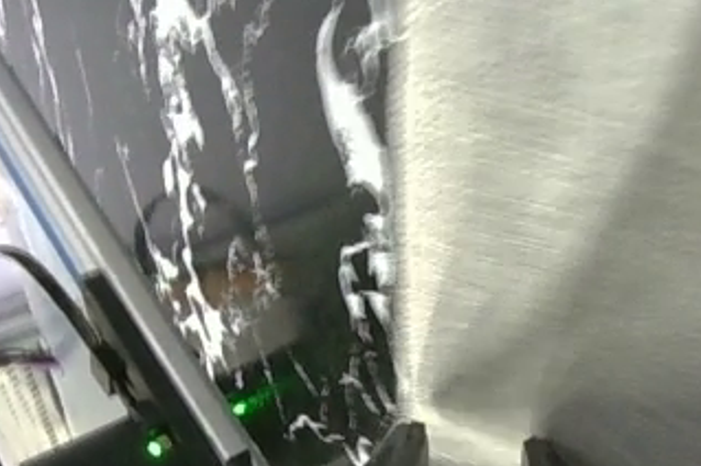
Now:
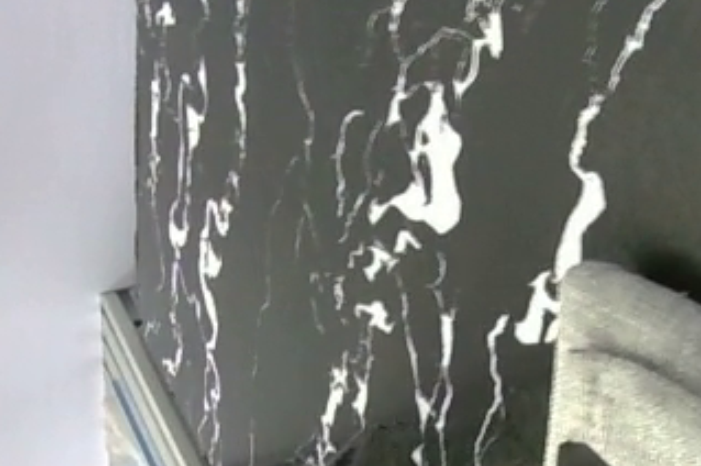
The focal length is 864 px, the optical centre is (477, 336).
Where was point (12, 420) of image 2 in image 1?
out of view
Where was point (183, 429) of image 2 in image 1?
[33, 117]
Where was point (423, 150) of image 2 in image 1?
out of view
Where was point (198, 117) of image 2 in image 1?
out of view
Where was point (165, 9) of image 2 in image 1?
out of view
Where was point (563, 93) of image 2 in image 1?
out of view
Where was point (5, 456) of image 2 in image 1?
out of view
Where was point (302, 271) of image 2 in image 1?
out of view
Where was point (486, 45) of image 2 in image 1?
out of view
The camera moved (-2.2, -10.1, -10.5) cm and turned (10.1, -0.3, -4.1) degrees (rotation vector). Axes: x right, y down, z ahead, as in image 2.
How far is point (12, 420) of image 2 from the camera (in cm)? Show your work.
Match in image 1: out of view, so can't triangulate
Depth by eye: about 63.8 cm
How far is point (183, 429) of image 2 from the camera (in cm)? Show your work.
Match in image 1: (33, 117)
Lens distortion: small
With the camera's turn undone = (33, 117) rotated by (-10.1, 0.3, 4.1) degrees = (63, 244)
Disparity in y = 244 - 429 = -185 px
Pixels from centre = 244 - 336 = -92 px
Depth = (focal length * move down - pixels from centre * move ahead) / disparity = (864 * (-10.1) - (-92) * (-10.5)) / (-185) = (-8726.4 - 966) / (-185) = -9692.4 / (-185) = 52.4 cm
